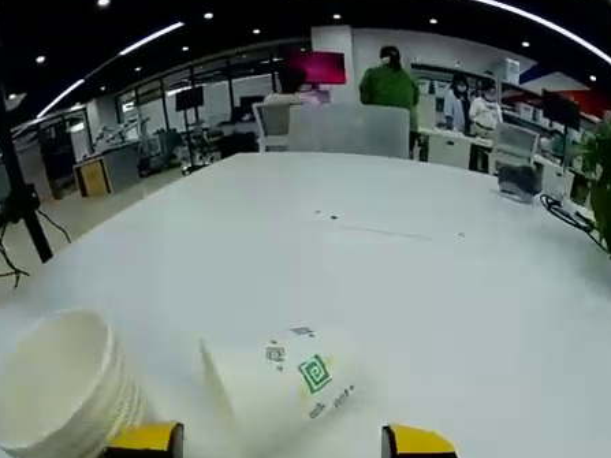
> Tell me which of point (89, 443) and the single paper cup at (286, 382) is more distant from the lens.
single paper cup at (286, 382)
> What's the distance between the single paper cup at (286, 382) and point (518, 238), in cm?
48.7
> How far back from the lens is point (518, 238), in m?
0.409
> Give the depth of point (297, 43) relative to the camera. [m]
4.561
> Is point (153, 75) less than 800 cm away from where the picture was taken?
yes
